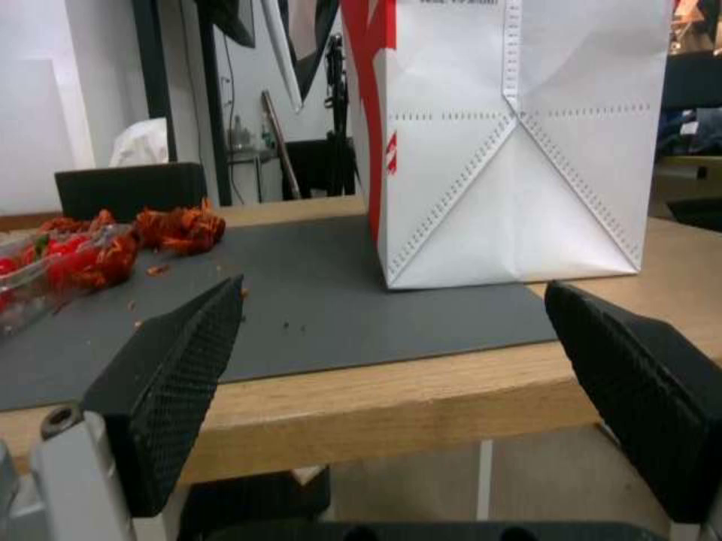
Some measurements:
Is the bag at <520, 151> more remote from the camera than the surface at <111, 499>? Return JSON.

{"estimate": true}

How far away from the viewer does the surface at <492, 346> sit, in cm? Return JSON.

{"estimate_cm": 20.4}

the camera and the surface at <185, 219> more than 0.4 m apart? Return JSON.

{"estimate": true}

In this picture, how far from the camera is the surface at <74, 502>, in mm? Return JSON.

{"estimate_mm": 61}

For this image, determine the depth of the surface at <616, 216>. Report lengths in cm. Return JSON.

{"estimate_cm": 27.0}

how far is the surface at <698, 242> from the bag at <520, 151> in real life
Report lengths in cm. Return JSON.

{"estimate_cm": 21.7}

